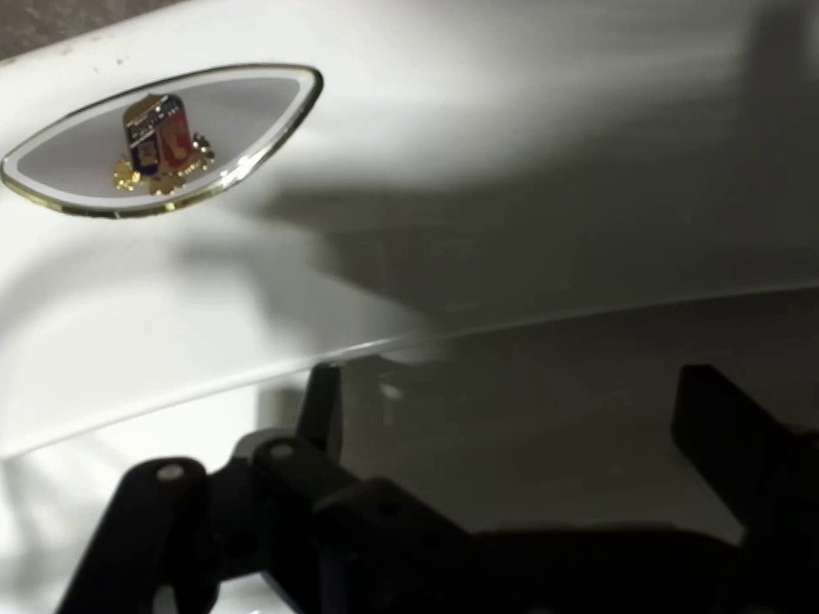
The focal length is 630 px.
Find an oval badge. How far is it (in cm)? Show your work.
Pixel: (138, 156)
Endpoints: (20, 194), (318, 95)
Span in pixels = sqrt((318 - 20)^2 + (194 - 95)^2) = 314 px
Physical span: about 9.0 cm
Depth = focal length * physical span / span in pixels = 630 * 9.0 / 314 = 18.1 cm
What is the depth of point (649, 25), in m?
0.170
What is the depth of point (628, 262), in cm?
16.6
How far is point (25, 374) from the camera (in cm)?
17.5
